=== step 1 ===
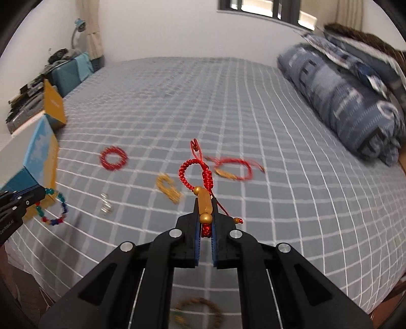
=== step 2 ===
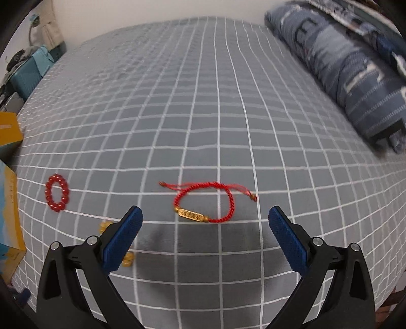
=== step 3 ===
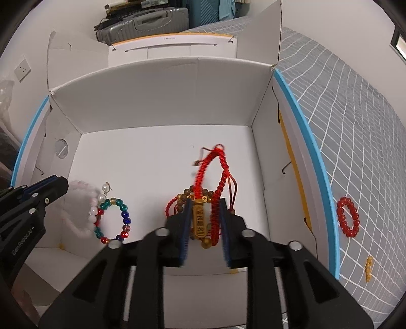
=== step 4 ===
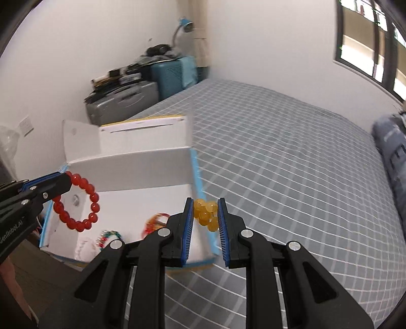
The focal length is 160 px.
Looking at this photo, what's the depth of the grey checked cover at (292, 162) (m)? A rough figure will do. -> 0.51
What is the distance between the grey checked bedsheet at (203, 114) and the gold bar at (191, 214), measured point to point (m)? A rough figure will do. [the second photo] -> 0.18
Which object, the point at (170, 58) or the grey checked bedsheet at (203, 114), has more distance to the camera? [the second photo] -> point at (170, 58)
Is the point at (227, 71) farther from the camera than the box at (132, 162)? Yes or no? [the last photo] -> yes
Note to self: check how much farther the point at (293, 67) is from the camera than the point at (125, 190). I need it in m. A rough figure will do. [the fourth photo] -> 0.41
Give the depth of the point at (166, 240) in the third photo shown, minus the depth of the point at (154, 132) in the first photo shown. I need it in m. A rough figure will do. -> -0.30
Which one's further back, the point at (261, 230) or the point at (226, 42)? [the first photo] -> point at (226, 42)
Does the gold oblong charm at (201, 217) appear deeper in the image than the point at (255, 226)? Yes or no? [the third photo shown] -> no
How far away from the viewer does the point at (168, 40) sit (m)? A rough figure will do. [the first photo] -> 0.83
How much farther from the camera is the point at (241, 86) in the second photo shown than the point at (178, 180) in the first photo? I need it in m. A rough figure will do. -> 0.06
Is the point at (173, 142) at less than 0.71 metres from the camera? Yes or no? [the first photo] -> yes
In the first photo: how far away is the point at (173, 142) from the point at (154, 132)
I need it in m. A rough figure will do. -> 0.07
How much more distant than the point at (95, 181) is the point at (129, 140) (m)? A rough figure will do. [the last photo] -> 0.17
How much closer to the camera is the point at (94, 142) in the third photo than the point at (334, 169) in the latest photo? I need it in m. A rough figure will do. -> 0.26
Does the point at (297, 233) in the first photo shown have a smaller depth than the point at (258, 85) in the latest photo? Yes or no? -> yes
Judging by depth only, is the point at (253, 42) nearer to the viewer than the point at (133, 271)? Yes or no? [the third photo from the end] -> no
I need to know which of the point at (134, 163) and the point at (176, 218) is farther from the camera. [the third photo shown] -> point at (134, 163)
